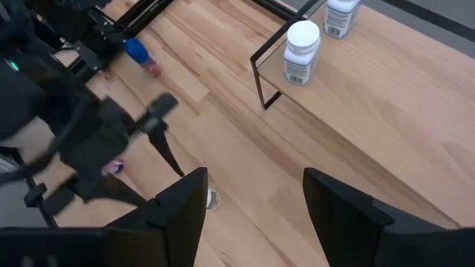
the white medicine bottle near column 302, row 47 length	8.9 cm
the white medicine bottle near column 302, row 47 span across	4.1 cm
